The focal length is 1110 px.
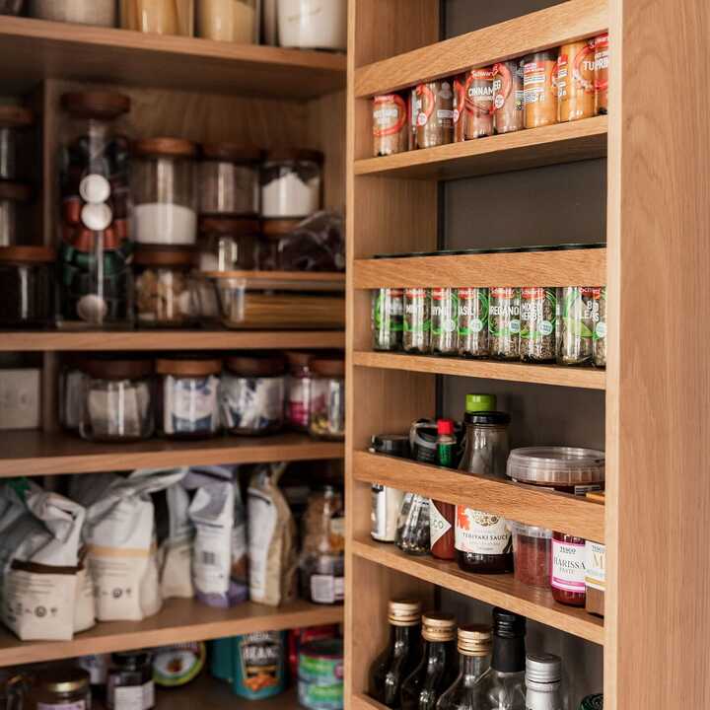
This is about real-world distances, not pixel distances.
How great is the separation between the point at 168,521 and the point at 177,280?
44 cm

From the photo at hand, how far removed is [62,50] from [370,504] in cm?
90

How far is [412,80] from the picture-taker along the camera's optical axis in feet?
4.94

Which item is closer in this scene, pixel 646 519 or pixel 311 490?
pixel 646 519

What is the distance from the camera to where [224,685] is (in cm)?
211

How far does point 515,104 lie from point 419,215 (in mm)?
395

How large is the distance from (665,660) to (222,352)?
1.17 meters

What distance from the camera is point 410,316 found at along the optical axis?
1.55 meters

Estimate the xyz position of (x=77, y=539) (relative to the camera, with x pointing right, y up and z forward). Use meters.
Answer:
(-0.45, -0.30, 1.80)

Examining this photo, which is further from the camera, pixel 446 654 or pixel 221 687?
pixel 221 687

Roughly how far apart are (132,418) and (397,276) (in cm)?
64

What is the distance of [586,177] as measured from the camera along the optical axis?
145cm

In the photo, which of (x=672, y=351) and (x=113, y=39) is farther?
(x=113, y=39)

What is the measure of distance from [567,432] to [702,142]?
18.1 inches

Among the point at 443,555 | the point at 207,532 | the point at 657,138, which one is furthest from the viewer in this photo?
the point at 207,532

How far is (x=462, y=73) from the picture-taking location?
146cm

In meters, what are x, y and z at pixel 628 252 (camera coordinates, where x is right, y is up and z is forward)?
(0.28, 0.10, 1.14)

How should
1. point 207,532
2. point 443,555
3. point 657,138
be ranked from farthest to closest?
1. point 207,532
2. point 443,555
3. point 657,138

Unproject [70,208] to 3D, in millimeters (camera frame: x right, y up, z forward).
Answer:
(-494, 254, 1933)

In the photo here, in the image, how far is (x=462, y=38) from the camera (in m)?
1.40

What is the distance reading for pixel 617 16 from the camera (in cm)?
113

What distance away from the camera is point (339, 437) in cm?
200

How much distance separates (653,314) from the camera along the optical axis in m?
1.16
